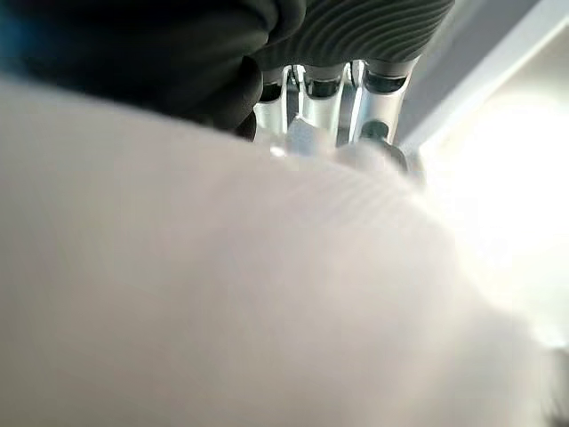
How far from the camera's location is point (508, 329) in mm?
71

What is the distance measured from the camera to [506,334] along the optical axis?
0.07 metres

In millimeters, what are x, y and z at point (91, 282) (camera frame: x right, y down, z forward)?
(-29, 9, 46)

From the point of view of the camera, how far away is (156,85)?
0.05m

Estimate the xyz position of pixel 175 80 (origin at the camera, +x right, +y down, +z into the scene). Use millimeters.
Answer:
(-17, -26, 50)

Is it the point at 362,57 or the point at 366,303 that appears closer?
the point at 366,303

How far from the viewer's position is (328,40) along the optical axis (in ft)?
0.27

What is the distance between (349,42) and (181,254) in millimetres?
78

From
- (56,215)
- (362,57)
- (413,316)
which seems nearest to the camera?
(56,215)

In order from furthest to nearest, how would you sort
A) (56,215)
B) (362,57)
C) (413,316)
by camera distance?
(362,57) → (413,316) → (56,215)

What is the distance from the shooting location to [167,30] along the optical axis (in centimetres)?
4.3

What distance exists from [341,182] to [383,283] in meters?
0.03

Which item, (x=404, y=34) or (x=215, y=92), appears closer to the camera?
(x=215, y=92)

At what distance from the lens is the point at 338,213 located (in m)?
0.07

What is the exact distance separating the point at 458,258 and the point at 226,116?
66mm

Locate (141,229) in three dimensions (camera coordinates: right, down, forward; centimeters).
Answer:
(-2.3, 0.0, 5.0)

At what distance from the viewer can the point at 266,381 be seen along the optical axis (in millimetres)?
51

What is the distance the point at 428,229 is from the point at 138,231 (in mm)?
66

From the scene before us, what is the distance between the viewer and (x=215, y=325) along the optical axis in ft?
0.16

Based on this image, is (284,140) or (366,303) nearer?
(366,303)

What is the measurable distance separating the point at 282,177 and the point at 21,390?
0.174 feet

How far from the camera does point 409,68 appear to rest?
4.14 inches
